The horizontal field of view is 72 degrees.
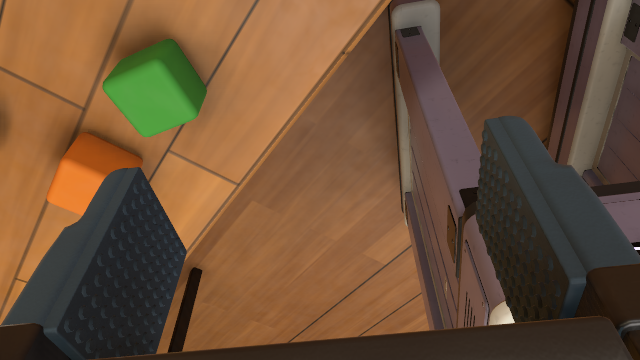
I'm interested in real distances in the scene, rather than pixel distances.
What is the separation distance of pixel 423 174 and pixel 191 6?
0.714m

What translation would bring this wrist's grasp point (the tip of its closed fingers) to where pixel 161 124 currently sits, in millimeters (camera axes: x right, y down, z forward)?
(-143, -55, 267)

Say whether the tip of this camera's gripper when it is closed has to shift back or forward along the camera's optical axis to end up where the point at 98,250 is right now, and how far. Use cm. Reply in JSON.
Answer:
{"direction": "back", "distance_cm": 3.0}

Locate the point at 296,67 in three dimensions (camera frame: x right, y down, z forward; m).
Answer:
(-0.023, -0.109, 0.421)

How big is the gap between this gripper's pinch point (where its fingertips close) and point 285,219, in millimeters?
1547

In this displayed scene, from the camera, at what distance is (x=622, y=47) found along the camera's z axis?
101.5 cm

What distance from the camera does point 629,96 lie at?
1034 mm

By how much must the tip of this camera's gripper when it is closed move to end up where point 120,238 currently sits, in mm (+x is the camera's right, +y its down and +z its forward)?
(-49, 11, -21)

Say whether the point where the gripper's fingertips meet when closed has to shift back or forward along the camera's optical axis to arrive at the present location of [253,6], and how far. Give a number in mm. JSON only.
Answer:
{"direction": "forward", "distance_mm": 253}

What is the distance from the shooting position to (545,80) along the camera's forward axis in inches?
50.74

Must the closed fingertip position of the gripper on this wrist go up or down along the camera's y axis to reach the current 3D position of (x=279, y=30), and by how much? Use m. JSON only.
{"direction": "up", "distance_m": 0.140}

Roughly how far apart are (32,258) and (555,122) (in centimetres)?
132.7

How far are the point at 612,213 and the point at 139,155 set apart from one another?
50.9 centimetres

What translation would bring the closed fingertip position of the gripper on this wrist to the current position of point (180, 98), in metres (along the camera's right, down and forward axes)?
(-0.121, -0.075, 0.251)

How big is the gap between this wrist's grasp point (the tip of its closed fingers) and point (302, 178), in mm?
1403

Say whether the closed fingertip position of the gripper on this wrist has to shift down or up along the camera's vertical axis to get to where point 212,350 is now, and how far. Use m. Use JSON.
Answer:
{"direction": "down", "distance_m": 0.023}

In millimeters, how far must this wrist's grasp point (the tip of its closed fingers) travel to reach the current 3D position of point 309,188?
1433

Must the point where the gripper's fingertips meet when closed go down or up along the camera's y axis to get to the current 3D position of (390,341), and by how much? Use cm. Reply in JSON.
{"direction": "down", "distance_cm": 2.0}

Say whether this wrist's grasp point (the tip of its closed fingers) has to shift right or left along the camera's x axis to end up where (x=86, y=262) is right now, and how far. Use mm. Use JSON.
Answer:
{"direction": "left", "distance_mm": 51}

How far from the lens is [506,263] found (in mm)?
108
